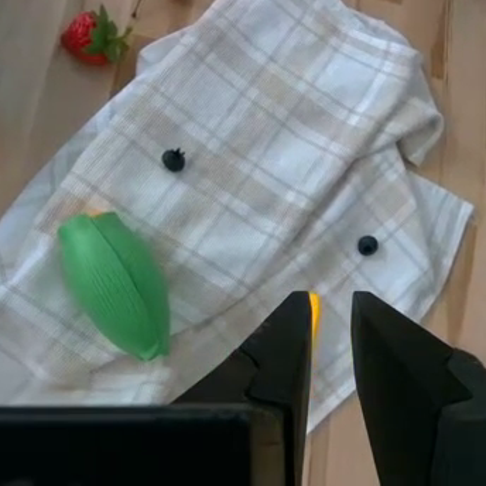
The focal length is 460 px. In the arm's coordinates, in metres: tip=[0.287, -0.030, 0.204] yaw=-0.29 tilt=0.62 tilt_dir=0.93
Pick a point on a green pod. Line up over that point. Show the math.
Green pod: at (116, 283)
Going straight down, the gripper lands at: (237, 334)
Gap right in the picture ≈ -0.072 m
Gap up in the picture ≈ 0.025 m
Picture right, in the arm's axes = (cos(yaw), sin(yaw)) = (cos(-0.29), sin(-0.29)) = (0.958, -0.286)
Picture up, in the arm's axes = (-sin(yaw), cos(yaw)) = (0.286, 0.958)
Move = gap right · picture right + gap up · picture up = -0.072 · (0.958, -0.286) + 0.025 · (0.286, 0.958) = (-0.062, 0.045) m
New position = tip + move = (0.287, -0.030) + (-0.062, 0.045) = (0.225, 0.015) m
Length of the move = √((-0.062)² + 0.045²) = 0.077 m
Lined up to begin with (within 0.02 m)? 0.077 ≥ 0.02, so no
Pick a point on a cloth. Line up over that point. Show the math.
Cloth: at (283, 89)
Going straight down, the gripper lands at: (237, 334)
Gap right in the picture ≈ 0.027 m
Gap up in the picture ≈ 0.178 m
Picture right, in the arm's axes = (cos(yaw), sin(yaw)) = (cos(-0.29), sin(-0.29)) = (0.958, -0.286)
Picture up, in the arm's axes = (-sin(yaw), cos(yaw)) = (0.286, 0.958)
Move = gap right · picture right + gap up · picture up = 0.027 · (0.958, -0.286) + 0.178 · (0.286, 0.958) = (0.077, 0.163) m
New position = tip + move = (0.287, -0.030) + (0.077, 0.163) = (0.364, 0.133) m
Length of the move = √(0.077² + 0.163²) = 0.180 m
Lined up to begin with (within 0.02 m)? 0.180 ≥ 0.02, so no
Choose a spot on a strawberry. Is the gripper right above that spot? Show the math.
Strawberry: at (93, 43)
Going straight down, the gripper lands at: (237, 334)
Gap right in the picture ≈ -0.105 m
Gap up in the picture ≈ 0.192 m
Picture right, in the arm's axes = (cos(yaw), sin(yaw)) = (cos(-0.29), sin(-0.29)) = (0.958, -0.286)
Picture up, in the arm's axes = (-sin(yaw), cos(yaw)) = (0.286, 0.958)
Move = gap right · picture right + gap up · picture up = -0.105 · (0.958, -0.286) + 0.192 · (0.286, 0.958) = (-0.046, 0.214) m
New position = tip + move = (0.287, -0.030) + (-0.046, 0.214) = (0.241, 0.184) m
Length of the move = √((-0.046)² + 0.214²) = 0.219 m
Lined up (within 0.02 m)? 0.219 ≥ 0.02, so no
